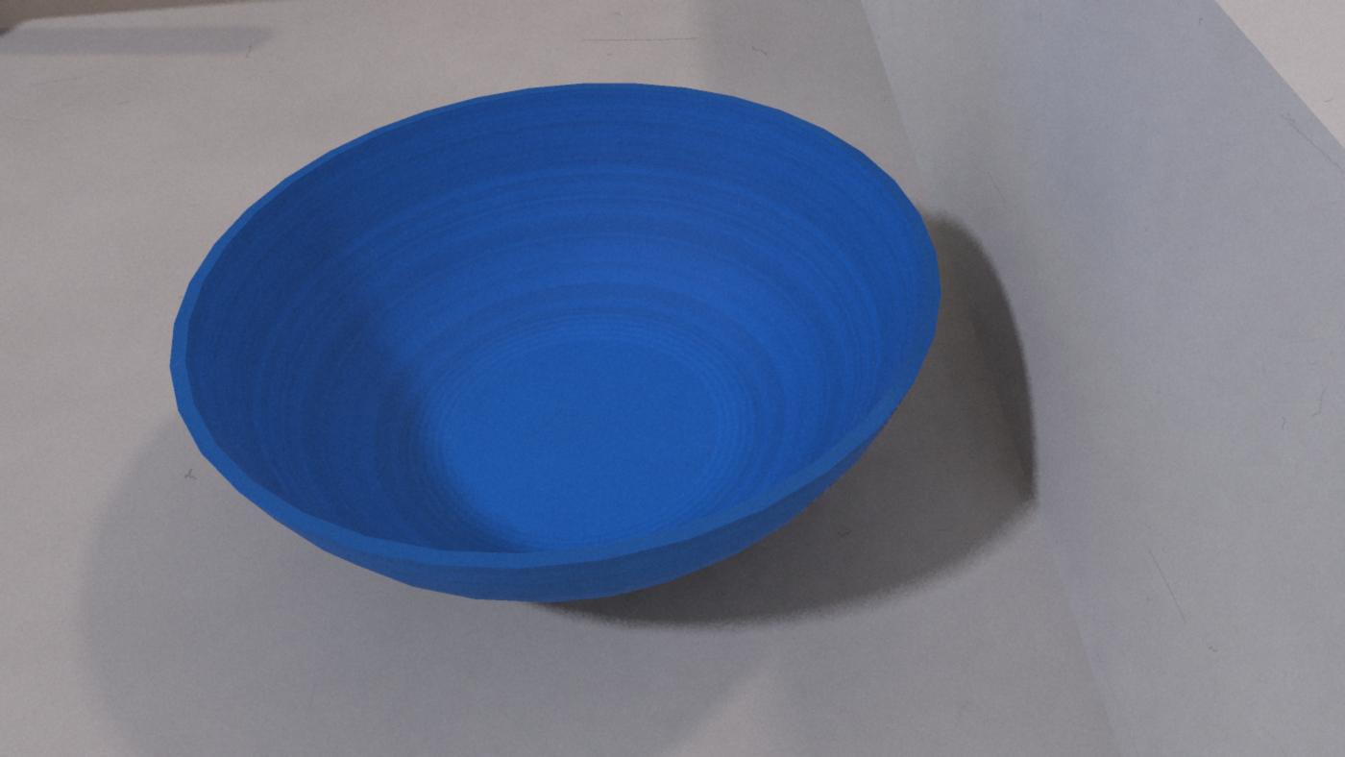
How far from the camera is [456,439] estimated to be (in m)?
0.27

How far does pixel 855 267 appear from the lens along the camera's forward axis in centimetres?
26.0

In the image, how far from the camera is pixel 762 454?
25.5 cm

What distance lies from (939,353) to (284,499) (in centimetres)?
16.2

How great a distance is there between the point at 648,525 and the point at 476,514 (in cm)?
3.9

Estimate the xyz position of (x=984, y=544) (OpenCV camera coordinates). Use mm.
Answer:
(67, 35, 242)

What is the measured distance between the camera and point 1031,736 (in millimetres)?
209

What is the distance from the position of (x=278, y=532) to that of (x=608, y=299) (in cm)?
10.1

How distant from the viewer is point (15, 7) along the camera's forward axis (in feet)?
1.56

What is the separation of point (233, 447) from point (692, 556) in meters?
0.09

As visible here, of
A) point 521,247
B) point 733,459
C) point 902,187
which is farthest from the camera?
point 902,187

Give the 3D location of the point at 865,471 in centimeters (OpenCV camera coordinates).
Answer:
(4.4, 2.1, 26.0)

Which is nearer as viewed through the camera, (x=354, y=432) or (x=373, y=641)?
(x=373, y=641)

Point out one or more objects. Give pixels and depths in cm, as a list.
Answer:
- bowl (557, 337): 29.3 cm

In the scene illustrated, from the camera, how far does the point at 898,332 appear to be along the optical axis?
234 mm

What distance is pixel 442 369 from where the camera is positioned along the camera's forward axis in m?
0.28

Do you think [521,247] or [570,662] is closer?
[570,662]

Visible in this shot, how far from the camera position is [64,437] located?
0.927 feet
